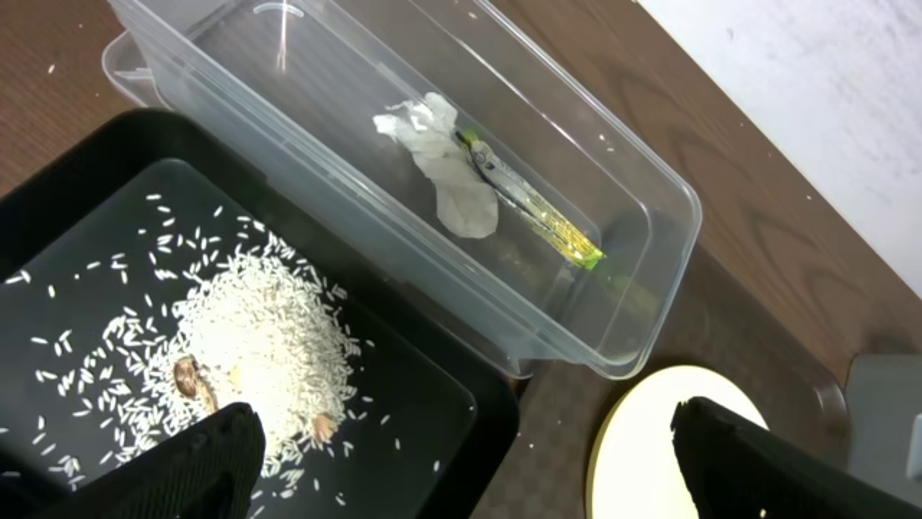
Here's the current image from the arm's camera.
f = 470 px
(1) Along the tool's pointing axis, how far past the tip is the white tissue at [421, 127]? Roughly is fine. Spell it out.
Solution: nine inches
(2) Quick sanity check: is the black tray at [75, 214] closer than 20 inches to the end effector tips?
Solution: yep
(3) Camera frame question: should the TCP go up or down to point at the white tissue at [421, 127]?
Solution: up
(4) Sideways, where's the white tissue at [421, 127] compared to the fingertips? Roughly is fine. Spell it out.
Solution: one inch left
